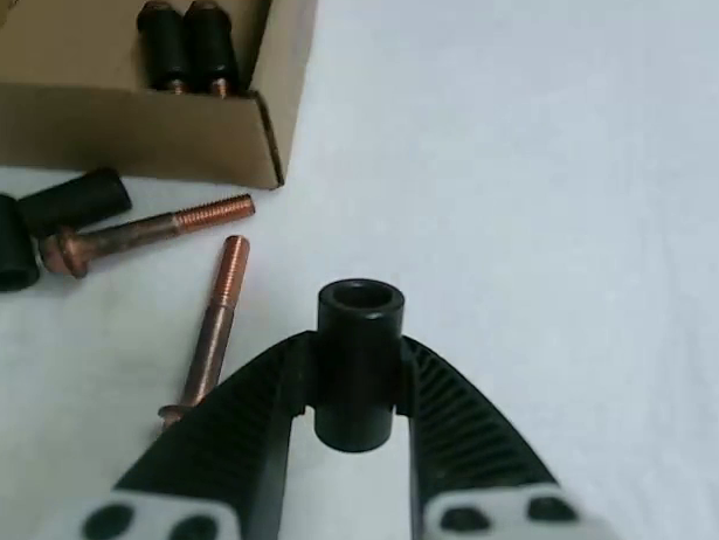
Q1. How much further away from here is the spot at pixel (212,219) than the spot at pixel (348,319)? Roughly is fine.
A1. Approx. 8 cm.

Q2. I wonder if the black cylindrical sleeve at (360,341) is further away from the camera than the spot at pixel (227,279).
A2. No.

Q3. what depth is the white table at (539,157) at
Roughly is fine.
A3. Approx. 22 cm.

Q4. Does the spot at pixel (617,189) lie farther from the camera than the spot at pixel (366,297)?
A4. Yes.

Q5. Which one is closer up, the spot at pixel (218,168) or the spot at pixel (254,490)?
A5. The spot at pixel (254,490).

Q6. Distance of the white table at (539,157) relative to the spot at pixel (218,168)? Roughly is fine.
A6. Approx. 13 cm.

